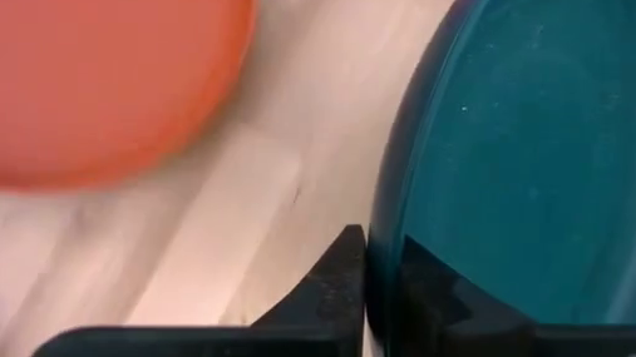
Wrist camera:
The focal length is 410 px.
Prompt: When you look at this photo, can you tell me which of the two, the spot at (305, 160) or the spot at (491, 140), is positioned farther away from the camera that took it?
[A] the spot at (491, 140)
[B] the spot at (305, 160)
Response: B

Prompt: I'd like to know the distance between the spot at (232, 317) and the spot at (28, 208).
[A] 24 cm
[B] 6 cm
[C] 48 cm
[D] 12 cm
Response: D

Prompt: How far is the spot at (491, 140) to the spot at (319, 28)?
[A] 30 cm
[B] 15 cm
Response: B

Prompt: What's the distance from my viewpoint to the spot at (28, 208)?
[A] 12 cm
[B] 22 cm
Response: B

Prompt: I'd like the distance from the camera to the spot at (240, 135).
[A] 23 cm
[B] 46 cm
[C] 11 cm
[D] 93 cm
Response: A

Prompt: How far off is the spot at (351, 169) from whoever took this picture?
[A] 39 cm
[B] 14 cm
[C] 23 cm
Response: C

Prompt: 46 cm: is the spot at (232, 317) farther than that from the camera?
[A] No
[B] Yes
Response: A

